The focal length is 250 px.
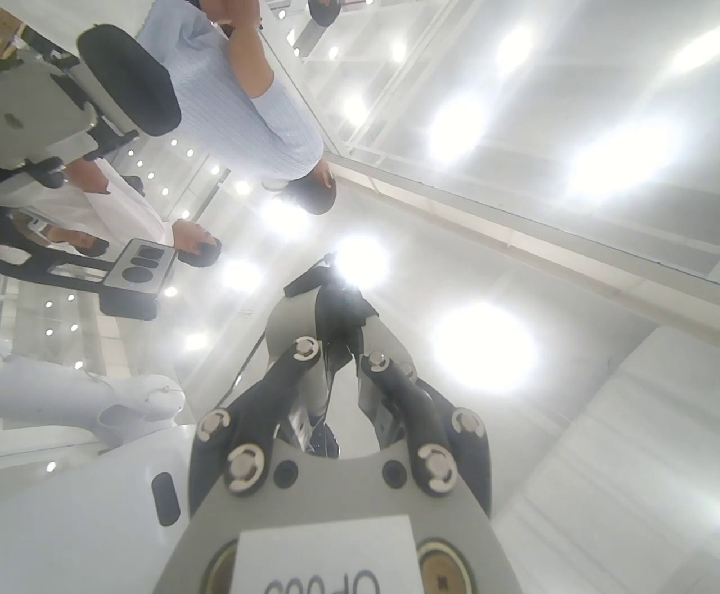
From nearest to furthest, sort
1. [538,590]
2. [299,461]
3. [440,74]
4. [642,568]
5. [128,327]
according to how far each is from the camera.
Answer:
[299,461] < [642,568] < [538,590] < [440,74] < [128,327]

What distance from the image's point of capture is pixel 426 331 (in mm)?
5085

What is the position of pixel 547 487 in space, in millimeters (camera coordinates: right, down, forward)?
(3072, 2932, 3824)

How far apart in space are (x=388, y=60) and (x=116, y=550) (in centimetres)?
701.6

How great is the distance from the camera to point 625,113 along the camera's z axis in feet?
11.23

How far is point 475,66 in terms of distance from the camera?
4.44 m

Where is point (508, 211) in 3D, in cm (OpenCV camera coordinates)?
(278.0, -143.6, 428.9)

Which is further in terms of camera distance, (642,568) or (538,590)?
(538,590)

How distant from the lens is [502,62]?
4.21m

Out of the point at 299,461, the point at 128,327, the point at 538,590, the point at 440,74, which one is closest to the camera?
the point at 299,461

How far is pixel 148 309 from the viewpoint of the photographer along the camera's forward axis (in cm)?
18.7

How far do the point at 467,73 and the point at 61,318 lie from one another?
28.911ft

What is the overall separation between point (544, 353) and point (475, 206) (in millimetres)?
2802

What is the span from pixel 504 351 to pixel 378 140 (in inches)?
199.34

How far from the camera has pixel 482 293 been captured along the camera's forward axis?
471.7cm

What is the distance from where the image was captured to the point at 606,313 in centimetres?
397.9

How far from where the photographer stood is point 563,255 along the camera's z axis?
4.04 metres

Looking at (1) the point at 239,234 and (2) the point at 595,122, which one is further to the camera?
(1) the point at 239,234

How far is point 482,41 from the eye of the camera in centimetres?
436.0

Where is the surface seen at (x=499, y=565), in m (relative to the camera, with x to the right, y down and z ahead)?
(0.030, 0.053, 0.049)

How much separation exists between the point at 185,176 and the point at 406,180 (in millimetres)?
5084

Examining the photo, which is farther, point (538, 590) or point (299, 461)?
point (538, 590)

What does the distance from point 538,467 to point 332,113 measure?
7.91 meters
